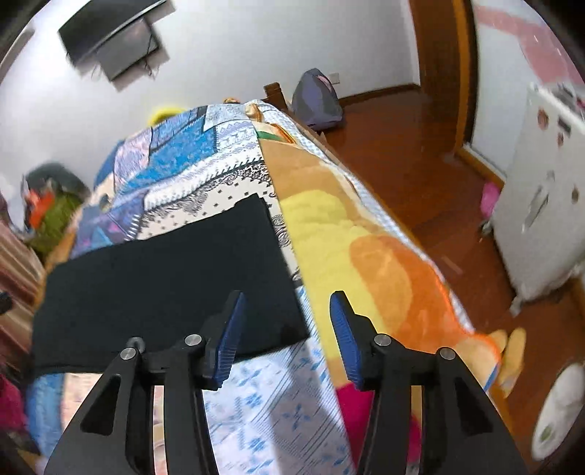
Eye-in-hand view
Q: Is the surface at (256, 409) more remote from the camera than the surface at (230, 111)? (Y/N)
A: N
Q: How far off is the surface at (333, 265) from whoever took this picture? Tell me briefly.
A: Maybe 0.209 m.
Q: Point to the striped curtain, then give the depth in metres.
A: I can't spot any striped curtain.
